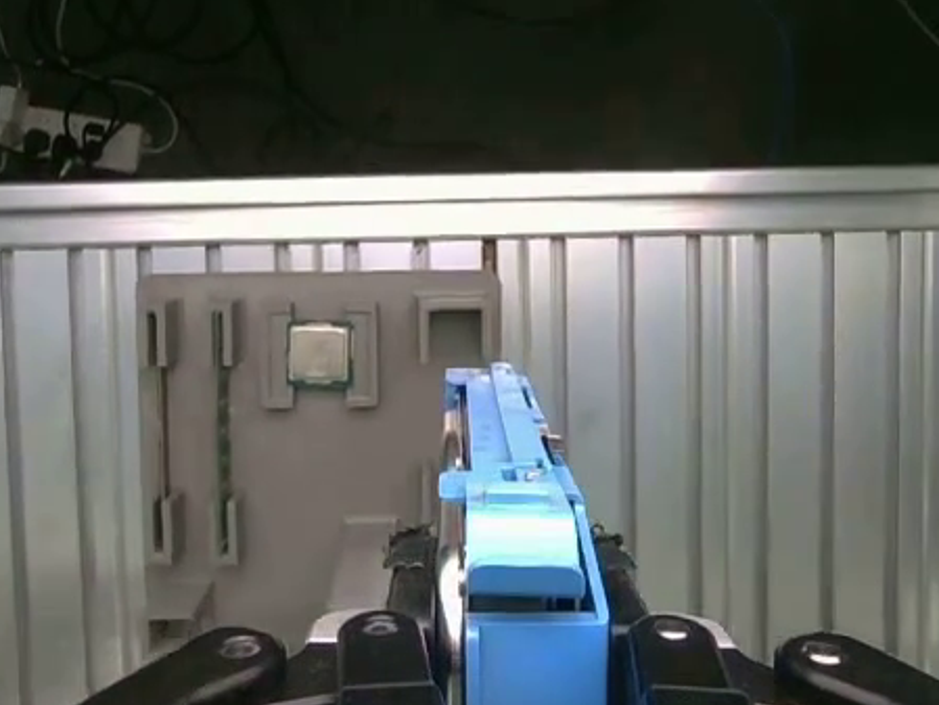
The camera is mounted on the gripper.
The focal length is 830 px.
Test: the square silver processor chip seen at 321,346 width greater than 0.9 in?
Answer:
Yes
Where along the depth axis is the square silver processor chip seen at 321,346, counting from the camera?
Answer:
I'd say 46 cm.
